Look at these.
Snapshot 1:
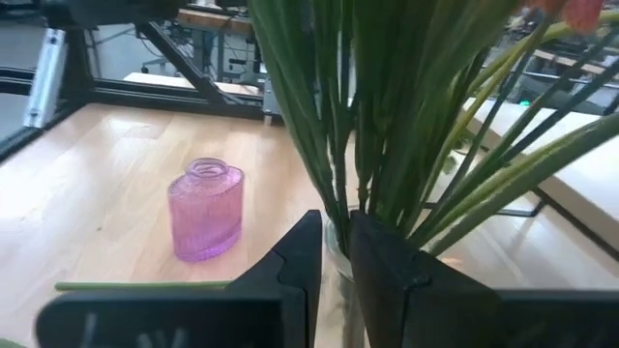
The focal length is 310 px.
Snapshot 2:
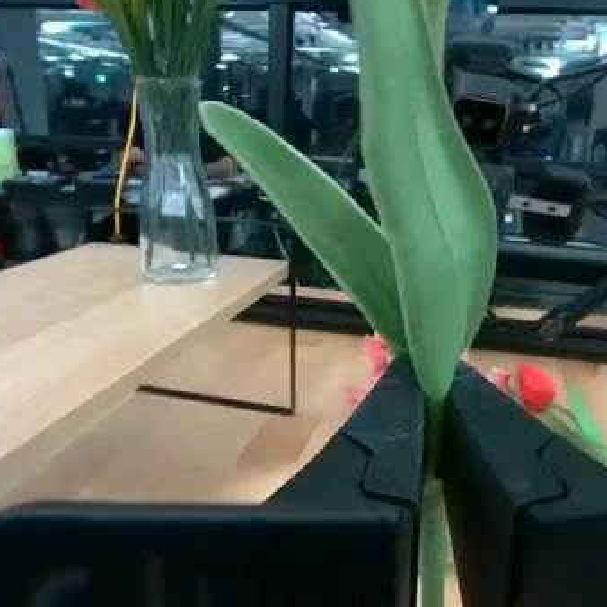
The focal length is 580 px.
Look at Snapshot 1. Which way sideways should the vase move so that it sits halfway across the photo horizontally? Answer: right
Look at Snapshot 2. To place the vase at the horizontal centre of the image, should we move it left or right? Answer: right
